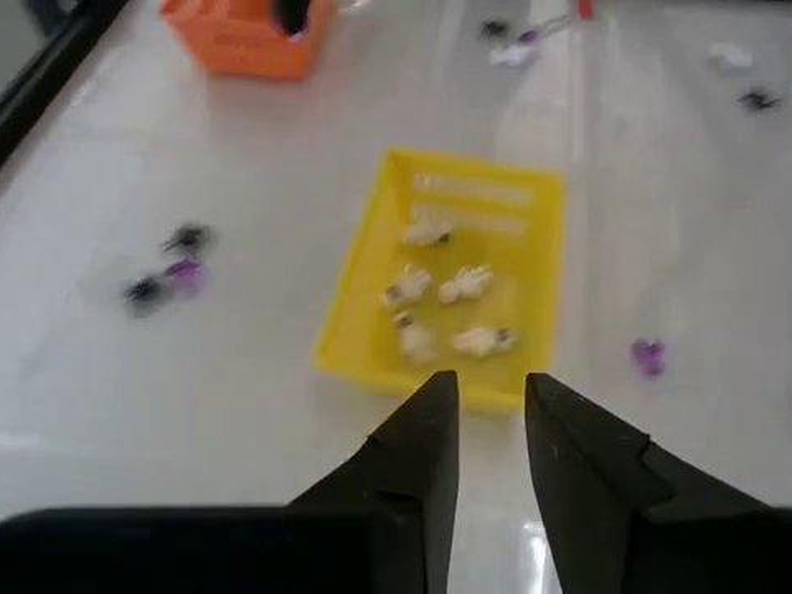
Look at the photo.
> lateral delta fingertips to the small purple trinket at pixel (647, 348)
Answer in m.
0.11 m right, approximately.
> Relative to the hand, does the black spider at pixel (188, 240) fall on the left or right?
Confirmed: left.
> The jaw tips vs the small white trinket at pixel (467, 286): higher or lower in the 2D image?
The jaw tips are lower in the 2D image.
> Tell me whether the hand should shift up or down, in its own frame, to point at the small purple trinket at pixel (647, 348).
For pointing at the small purple trinket at pixel (647, 348), the required vertical shift in gripper coordinates is down.
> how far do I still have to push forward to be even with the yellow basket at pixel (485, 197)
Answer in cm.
25 cm along the approach axis.
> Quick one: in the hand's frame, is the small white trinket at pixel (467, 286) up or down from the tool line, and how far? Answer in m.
The up/down offset of the small white trinket at pixel (467, 286) from the tool axis, in the end effector's frame, is 0.05 m down.
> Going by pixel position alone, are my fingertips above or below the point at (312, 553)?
In the picture, the fingertips are above the point at (312, 553).
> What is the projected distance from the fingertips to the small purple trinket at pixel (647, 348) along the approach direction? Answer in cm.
20 cm or so.
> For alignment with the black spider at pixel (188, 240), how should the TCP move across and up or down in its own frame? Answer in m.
The in-plane displacement from the gripper axis to the black spider at pixel (188, 240) amounts to 0.18 m left and 0.03 m down.
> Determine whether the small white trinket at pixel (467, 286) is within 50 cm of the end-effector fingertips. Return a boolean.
true
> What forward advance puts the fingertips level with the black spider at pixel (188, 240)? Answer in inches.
The black spider at pixel (188, 240) is 10 in ahead.
